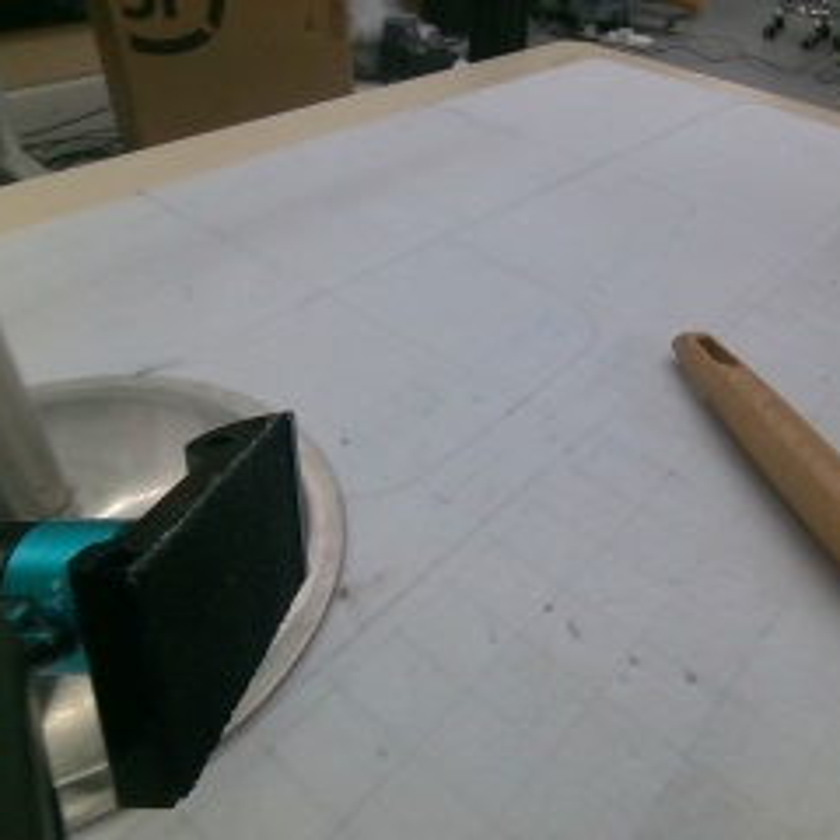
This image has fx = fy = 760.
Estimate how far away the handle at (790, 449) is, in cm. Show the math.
True size ~ 2.0 cm
Opposite edges: (762, 474), (813, 431)
Apparent size = sqrt((813 - 762)**2 + (474 - 431)**2) = 67 px
Depth = focal length * true size / apparent size = 760 * 2.0 / 67 = 22.7 cm
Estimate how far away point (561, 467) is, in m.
0.240
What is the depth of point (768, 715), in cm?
18.1
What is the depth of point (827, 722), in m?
0.180
